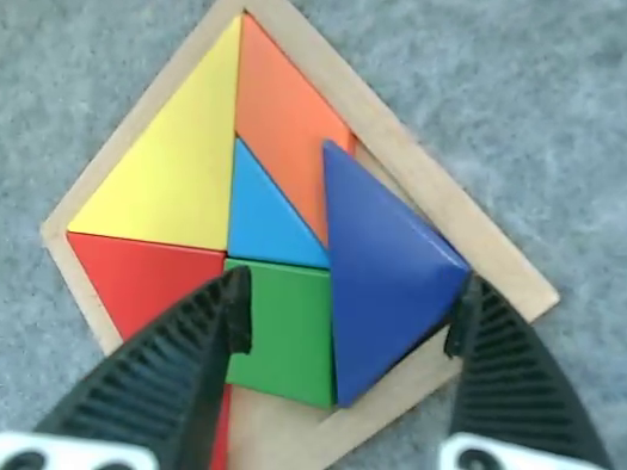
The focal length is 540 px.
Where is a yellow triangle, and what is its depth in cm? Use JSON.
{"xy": [167, 166], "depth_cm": 16.4}
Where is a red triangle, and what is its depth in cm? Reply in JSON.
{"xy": [139, 279], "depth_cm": 16.8}
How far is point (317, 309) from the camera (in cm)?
13.8
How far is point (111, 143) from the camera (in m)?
0.180
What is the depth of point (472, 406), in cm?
8.4
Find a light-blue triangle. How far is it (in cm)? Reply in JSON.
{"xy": [263, 212], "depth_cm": 14.6}
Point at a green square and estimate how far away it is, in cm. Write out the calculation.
Pixel: (287, 333)
Edges: (278, 263), (280, 394)
Size in pixels = sqrt((280 - 278)^2 + (394 - 263)^2) = 131 px
True size: about 3.5 cm
Distance = focal length * true size / size in pixels = 540 * 3.5 / 131 = 14.4 cm
